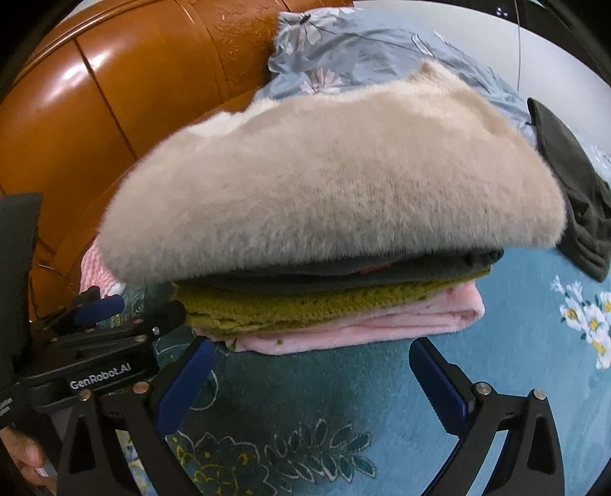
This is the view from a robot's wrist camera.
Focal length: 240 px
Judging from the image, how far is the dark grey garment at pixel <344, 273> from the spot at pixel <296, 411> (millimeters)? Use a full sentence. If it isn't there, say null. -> The dark grey garment at pixel <344, 273> and the spot at pixel <296, 411> sit about 149 mm from each other.
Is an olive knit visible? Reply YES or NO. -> YES
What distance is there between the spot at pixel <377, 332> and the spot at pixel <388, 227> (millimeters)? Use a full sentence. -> Going straight from the spot at pixel <377, 332> to the spot at pixel <388, 227> covers 145 mm.
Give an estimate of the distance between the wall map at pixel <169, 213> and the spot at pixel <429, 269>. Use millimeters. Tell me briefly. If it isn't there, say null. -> null
